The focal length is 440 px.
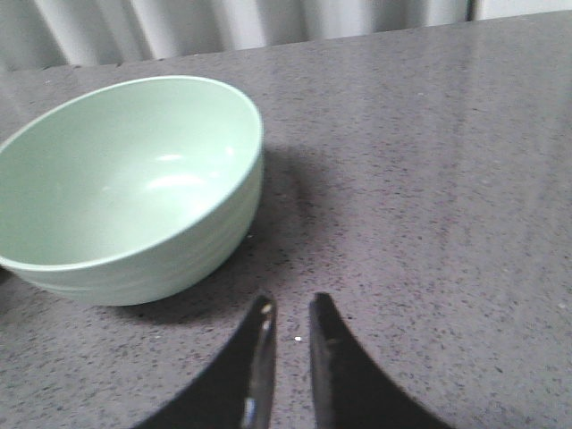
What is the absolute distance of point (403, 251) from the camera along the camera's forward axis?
12.46 inches

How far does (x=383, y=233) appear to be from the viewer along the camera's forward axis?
0.33 meters

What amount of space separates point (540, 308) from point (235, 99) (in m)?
0.25

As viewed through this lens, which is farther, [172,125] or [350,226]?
[172,125]

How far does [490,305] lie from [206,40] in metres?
0.52

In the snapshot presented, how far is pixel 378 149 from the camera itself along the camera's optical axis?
0.40 m

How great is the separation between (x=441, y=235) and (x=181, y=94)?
0.763 ft

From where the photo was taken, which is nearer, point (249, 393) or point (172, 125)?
point (249, 393)

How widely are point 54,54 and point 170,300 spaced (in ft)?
1.73

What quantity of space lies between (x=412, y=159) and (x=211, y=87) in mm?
183

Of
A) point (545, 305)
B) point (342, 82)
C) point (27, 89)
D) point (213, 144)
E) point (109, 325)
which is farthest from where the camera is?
point (27, 89)

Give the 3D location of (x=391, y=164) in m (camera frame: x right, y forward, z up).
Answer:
(0.091, 0.387, 0.036)

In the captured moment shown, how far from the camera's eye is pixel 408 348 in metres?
0.27

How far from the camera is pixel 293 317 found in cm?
29.2

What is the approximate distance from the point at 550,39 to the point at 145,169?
0.46 m

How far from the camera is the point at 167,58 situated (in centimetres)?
61.8

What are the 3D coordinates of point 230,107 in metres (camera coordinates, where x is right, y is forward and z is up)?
(-0.045, 0.336, 0.075)

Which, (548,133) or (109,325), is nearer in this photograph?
(109,325)

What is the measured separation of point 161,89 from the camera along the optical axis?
36.2 centimetres

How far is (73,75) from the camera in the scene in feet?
2.04

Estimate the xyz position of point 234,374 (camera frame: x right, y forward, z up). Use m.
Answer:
(-0.010, 0.084, -0.032)

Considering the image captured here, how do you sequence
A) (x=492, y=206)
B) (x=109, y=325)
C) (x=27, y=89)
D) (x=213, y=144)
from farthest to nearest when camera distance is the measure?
(x=27, y=89)
(x=213, y=144)
(x=492, y=206)
(x=109, y=325)

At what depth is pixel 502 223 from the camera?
12.63 inches
